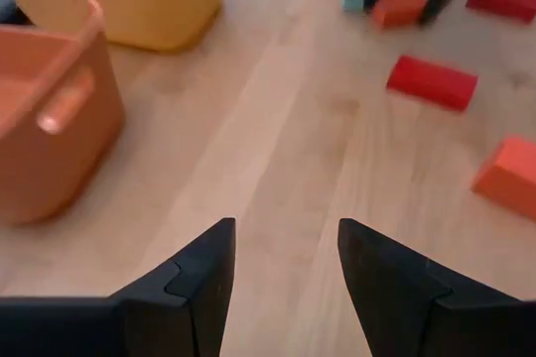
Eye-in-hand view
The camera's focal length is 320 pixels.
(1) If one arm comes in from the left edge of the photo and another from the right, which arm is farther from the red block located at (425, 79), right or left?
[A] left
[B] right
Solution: [A]
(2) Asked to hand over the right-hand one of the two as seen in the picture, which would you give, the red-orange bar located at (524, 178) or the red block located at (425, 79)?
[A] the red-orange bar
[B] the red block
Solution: [A]
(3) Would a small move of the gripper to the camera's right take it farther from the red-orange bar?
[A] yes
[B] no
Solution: [B]
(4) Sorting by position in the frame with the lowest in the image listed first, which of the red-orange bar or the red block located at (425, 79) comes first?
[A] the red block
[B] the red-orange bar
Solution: [B]
